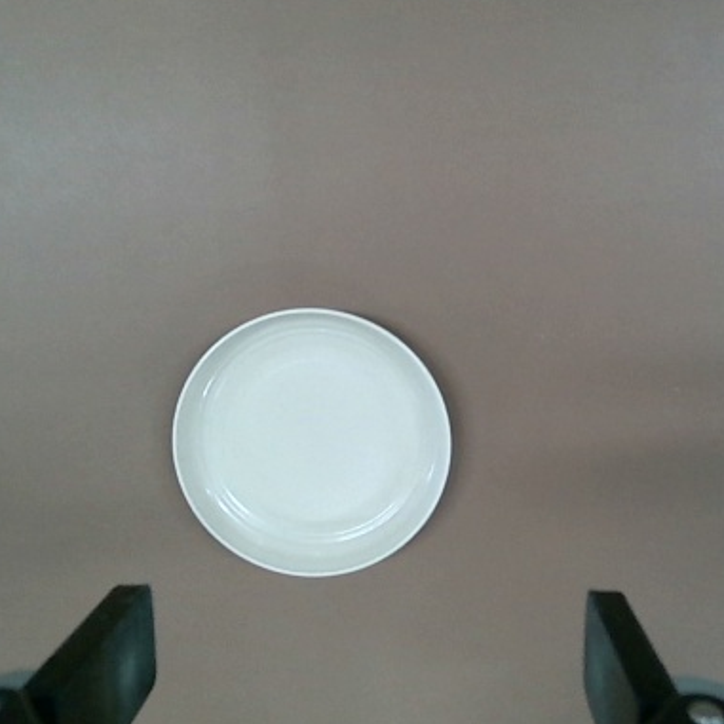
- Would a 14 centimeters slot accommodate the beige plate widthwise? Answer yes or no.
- no
